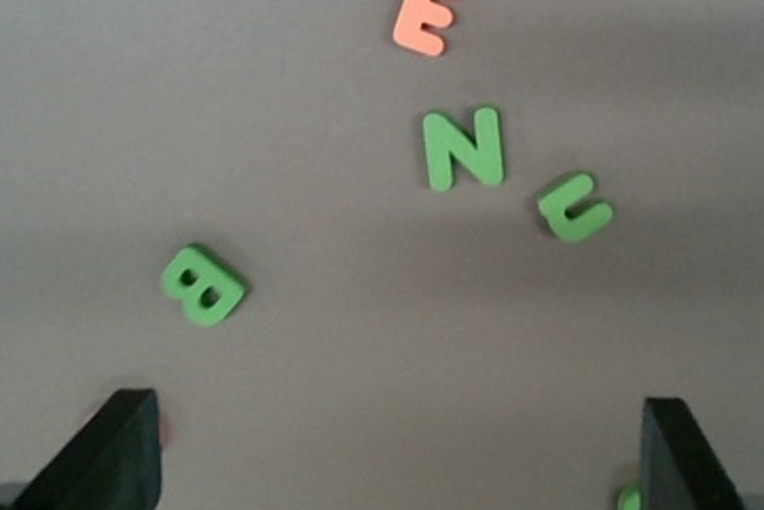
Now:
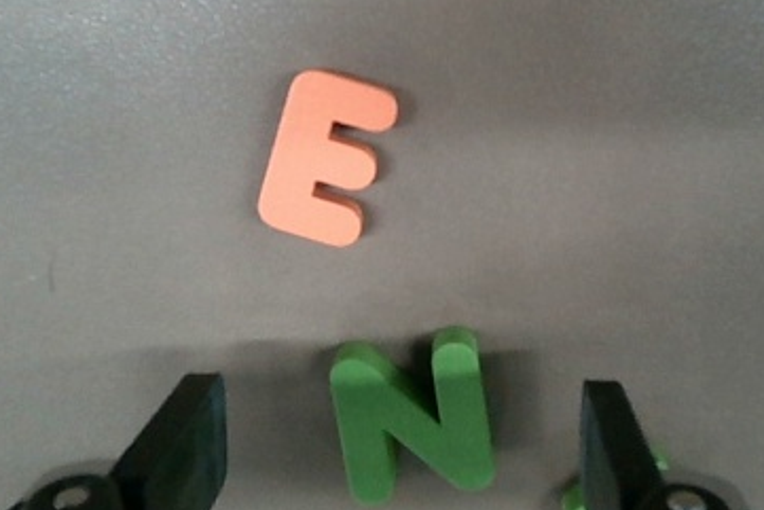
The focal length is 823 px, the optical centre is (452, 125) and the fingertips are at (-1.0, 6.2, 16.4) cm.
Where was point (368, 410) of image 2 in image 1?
[441, 140]
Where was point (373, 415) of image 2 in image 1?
[444, 143]
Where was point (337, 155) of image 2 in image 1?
[433, 10]
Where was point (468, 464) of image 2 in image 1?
[490, 170]
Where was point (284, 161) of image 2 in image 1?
[407, 12]
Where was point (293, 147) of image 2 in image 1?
[412, 4]
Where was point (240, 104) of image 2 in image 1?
out of view
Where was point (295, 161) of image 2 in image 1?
[412, 12]
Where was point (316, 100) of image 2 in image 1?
out of view
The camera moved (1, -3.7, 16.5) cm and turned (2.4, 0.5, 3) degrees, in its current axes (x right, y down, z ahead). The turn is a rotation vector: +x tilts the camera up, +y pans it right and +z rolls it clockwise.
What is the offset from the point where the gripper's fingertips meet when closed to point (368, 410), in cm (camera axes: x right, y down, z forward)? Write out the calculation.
In image 1: (441, 140)
Lens distortion: small
Corrected for the turn = (441, 140) rotated by (-2.4, -0.5, -3) degrees = (435, 175)
Shift in y = 175 - 410 = -235 px
Pixels from centre = 175 - 125 = 50 px
Depth = (focal length * move down - pixels from centre * move ahead) / shift = (823 * (-3.7) - 50 * 16.5) / (-235) = (-3045.1 - 825) / (-235) = -3870.1 / (-235) = 16.5 cm
Right of the camera = (x - centre x) * depth / focal length = (368 - 452) * 16.5 / 823 = -1.7 cm
Down from the camera = (y - centre y) * depth / focal length = (410 - 125) * 16.5 / 823 = 5.7 cm
Offset = (right, down, depth) - fingertips = (-1.7, 5.7, 16.5) - (-1.0, 6.2, 16.4) = (-0.7, -0.5, 0.1) cm
If I closed now, would that point be between the fingertips? yes
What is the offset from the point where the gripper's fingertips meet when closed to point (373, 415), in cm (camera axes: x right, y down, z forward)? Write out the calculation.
In image 1: (444, 143)
Lens distortion: small
Corrected for the turn = (444, 143) rotated by (-2.4, -0.5, -3) degrees = (439, 178)
Shift in y = 178 - 415 = -237 px
Pixels from centre = 178 - 125 = 53 px
Depth = (focal length * move down - pixels from centre * move ahead) / shift = (823 * (-3.7) - 53 * 16.5) / (-237) = (-3045.1 - 874.5) / (-237) = -3919.6 / (-237) = 16.5 cm
Right of the camera = (x - centre x) * depth / focal length = (373 - 452) * 16.5 / 823 = -1.6 cm
Down from the camera = (y - centre y) * depth / focal length = (415 - 125) * 16.5 / 823 = 5.8 cm
Offset = (right, down, depth) - fingertips = (-1.6, 5.8, 16.5) - (-1.0, 6.2, 16.4) = (-0.6, -0.4, 0.1) cm
If I closed now, would that point be between the fingertips? yes
